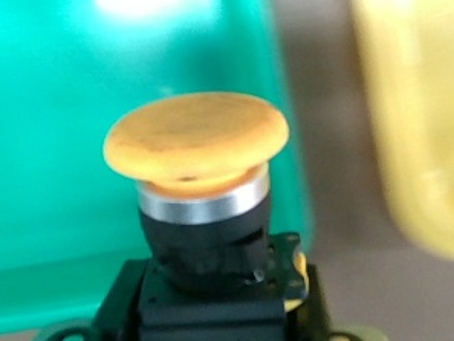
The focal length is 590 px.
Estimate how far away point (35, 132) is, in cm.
26.8
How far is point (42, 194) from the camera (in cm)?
27.2
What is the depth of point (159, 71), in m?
0.27
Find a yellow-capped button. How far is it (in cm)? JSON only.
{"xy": [193, 146], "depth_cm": 12.1}
